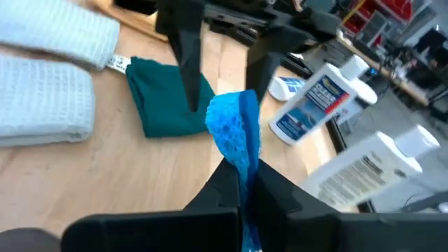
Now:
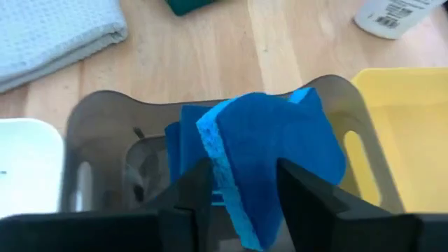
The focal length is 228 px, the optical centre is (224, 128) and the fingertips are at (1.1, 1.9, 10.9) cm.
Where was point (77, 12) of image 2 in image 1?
[47, 104]
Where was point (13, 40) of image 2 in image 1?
out of view
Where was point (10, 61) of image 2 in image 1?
out of view
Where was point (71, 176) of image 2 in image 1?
out of view
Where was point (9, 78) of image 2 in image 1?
out of view
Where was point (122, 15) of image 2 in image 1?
[93, 121]
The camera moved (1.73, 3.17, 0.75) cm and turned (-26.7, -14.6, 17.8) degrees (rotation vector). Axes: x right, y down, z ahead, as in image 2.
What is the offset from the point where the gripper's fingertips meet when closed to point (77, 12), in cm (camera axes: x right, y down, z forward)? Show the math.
Same point in image 1: (47, 104)
Lens distortion: small
With the camera's turn undone = (47, 104) rotated by (26.7, 14.6, -17.8) degrees = (99, 46)
Parallax in y = 46 − 12 = 34 px
Pixels from centre = 46 − 128 = -82 px
Depth = (focal length × move down − pixels from centre × move ahead) / parallax = (228 × 3.17 − (-82) × 0.75) / 34 = (722.76 − (-61.5)) / 34 = 784.26 / 34 = 23.1 cm
Right of the camera ≈ -15.1 cm
Down from the camera ≈ -11.8 cm
From the fingertips = (right, down, depth) − fingertips = (-15.1, -11.8, 23.1) − (1.1, 1.9, 10.9) = (-16.2, -13.7, 12.2) cm
Would closing now pinch that exact spot? no
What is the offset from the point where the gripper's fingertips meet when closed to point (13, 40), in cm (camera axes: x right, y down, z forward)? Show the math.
Same point in image 1: out of view, so can't triangulate
Estimated depth ≈ 21.1 cm
Right of the camera ≈ -19.8 cm
Down from the camera ≈ -8.2 cm
From the fingertips = (right, down, depth) − fingertips = (-19.8, -8.2, 21.1) − (1.1, 1.9, 10.9) = (-20.9, -10.1, 10.2) cm
Would closing now pinch that exact spot? no
